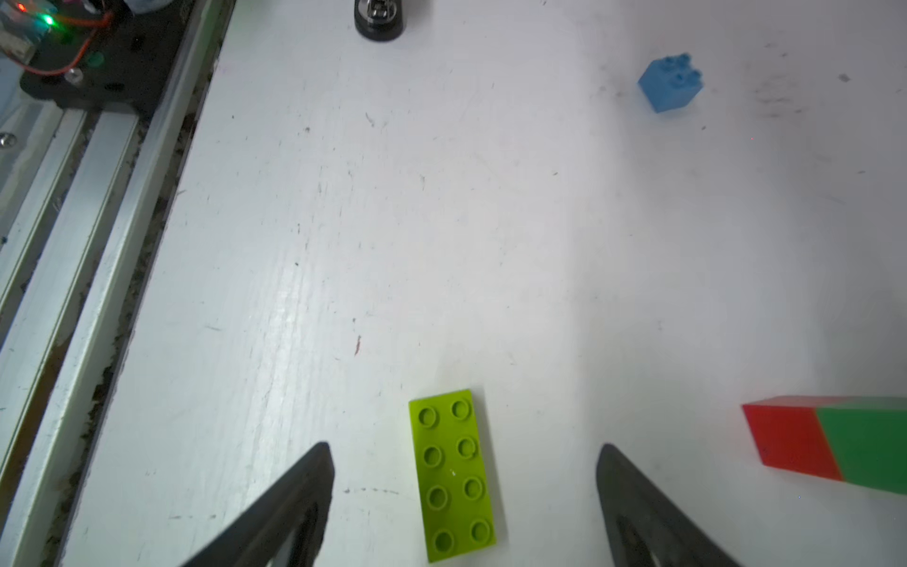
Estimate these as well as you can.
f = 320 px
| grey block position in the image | not in this picture |
